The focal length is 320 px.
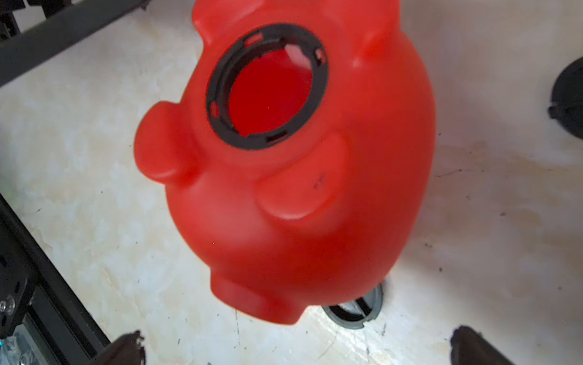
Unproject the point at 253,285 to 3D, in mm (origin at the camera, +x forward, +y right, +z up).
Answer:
(102, -12, -30)

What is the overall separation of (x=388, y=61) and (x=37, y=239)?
1.193 ft

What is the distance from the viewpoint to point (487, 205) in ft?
0.512

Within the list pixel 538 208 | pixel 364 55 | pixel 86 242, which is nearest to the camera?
pixel 364 55

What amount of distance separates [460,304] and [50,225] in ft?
1.134

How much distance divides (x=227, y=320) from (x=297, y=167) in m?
0.166

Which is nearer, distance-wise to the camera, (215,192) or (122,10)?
(215,192)

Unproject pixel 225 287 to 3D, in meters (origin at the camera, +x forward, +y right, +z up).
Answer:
(0.109, -0.022, -0.033)

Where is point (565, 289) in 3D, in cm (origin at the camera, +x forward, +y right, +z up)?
(14.2, 12.2, -4.4)

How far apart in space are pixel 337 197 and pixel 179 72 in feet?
0.698

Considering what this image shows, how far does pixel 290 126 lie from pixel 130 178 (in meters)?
0.221

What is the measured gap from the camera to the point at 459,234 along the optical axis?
161 mm

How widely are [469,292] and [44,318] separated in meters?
0.350

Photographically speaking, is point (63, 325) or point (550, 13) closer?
point (550, 13)

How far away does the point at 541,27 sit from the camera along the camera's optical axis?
0.150m

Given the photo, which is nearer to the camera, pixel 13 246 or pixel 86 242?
pixel 86 242

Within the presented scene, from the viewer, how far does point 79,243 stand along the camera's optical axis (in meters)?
0.288

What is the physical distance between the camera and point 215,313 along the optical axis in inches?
8.71

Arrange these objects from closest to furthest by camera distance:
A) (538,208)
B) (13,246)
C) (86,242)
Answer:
(538,208) < (86,242) < (13,246)

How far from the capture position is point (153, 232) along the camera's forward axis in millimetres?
251

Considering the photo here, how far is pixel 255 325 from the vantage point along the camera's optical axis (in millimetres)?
208

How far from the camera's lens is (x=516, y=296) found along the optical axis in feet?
0.492

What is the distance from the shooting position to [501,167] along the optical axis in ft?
0.506
